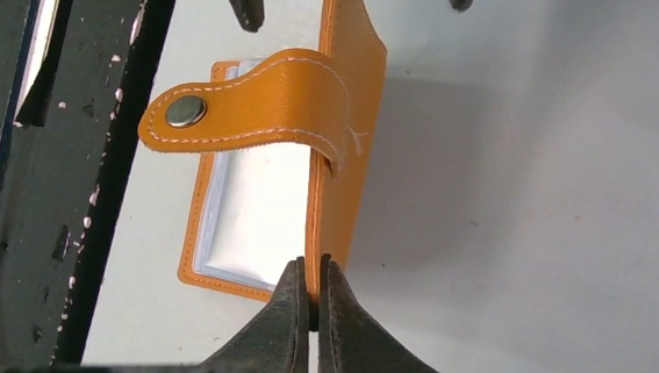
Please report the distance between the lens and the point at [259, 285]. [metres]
Roughly 0.235m.
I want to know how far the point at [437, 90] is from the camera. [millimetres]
216mm, roughly.
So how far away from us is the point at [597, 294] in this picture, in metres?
About 0.203m.
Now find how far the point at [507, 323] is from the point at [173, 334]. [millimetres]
I get 158mm.
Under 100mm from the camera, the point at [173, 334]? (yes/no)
no
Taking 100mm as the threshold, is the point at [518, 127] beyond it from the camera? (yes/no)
yes
